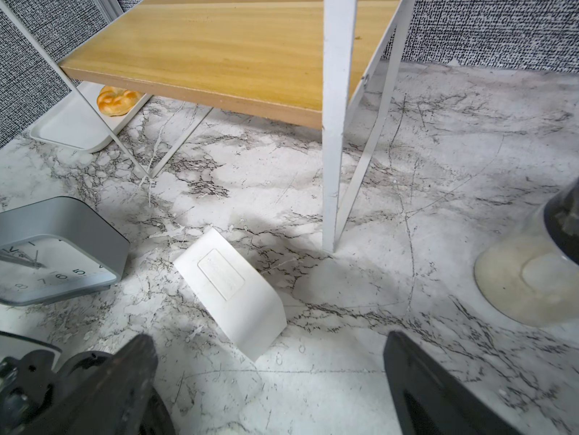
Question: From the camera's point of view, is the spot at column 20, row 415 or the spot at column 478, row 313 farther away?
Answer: The spot at column 478, row 313 is more distant.

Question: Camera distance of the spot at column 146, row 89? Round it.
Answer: The spot at column 146, row 89 sits about 19 cm away.

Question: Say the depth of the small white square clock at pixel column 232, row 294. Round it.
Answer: Approximately 16 cm.

